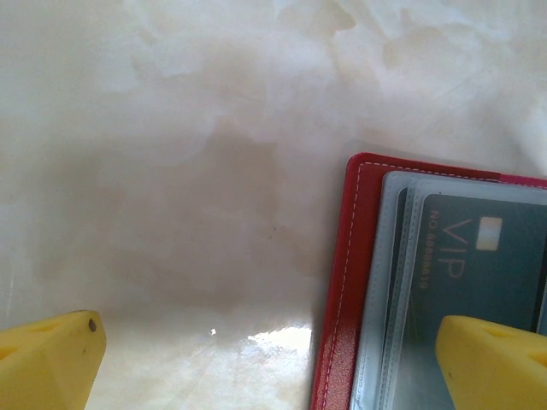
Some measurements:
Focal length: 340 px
According to the wrist camera, the stitched red cover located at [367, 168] sits relative to the claw's center line at 3.6 cm up.
To be level with the stitched red cover, the gripper must still advance 3.3 cm.
Horizontally, the stitched red cover is offset from the gripper to the right.
